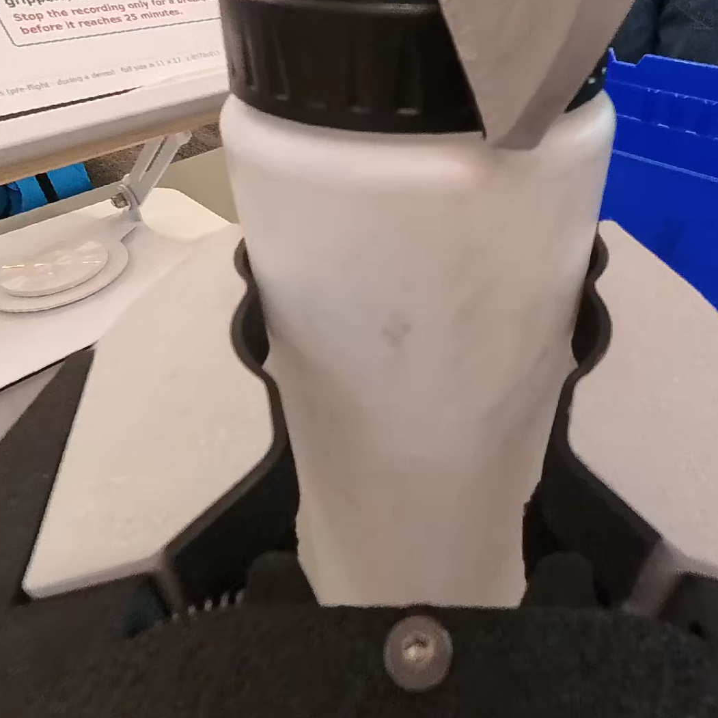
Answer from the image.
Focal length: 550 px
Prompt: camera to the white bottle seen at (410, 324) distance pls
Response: 8.9 cm

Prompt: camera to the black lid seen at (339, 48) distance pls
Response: 6.5 cm

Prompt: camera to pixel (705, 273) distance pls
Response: 26.3 cm

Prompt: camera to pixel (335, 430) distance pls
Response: 11.3 cm

